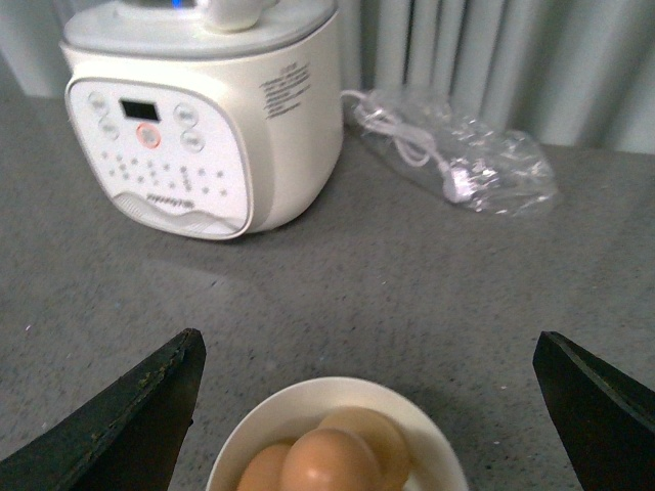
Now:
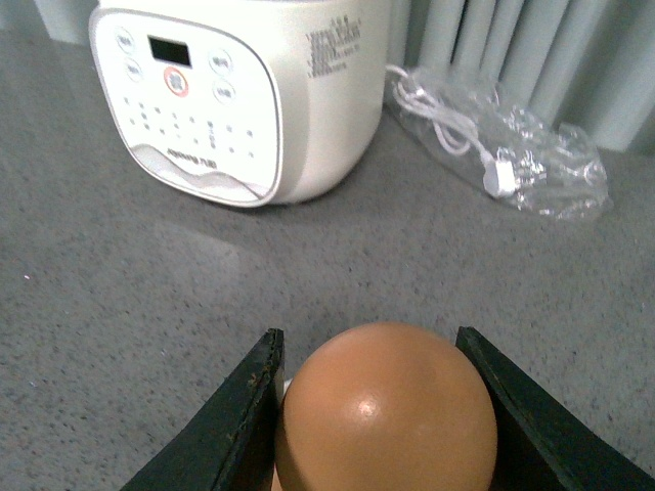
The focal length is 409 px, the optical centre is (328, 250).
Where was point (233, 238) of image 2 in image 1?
[217, 269]
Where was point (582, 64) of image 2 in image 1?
[523, 72]
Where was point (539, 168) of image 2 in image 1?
[491, 173]
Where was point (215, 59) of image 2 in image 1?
[182, 113]
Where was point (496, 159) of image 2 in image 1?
[452, 168]
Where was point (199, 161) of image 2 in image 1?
[176, 202]
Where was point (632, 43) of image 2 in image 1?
[564, 49]
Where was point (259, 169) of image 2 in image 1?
[232, 204]
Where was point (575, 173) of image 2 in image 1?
[524, 173]
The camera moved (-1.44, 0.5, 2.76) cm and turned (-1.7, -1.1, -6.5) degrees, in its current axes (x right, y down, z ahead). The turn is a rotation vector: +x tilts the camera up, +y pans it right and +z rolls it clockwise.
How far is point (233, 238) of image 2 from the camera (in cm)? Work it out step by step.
In image 1: (217, 269)
Lens distortion: small
Without the rotation = (217, 269) rotated by (1.7, 1.1, 6.5) degrees = (225, 245)
Disparity in x = 225 − 233 = -8 px, too small to triangulate
Depth ≈ 32.8 cm
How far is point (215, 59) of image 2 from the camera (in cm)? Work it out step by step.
In image 1: (182, 113)
Lens distortion: small
Without the rotation = (182, 113) rotated by (1.7, 1.1, 6.5) degrees = (206, 85)
Disparity in y = 85 − 59 = 26 px
Pixels from centre = 85 − 250 = -165 px
Depth = (focal length × move down − pixels from centre × move ahead) / disparity = (409 × 0.5 − (-165) × 2.76) / 26 = (204.5 − (-455.4)) / 26 = 659.9 / 26 = 25.4 cm
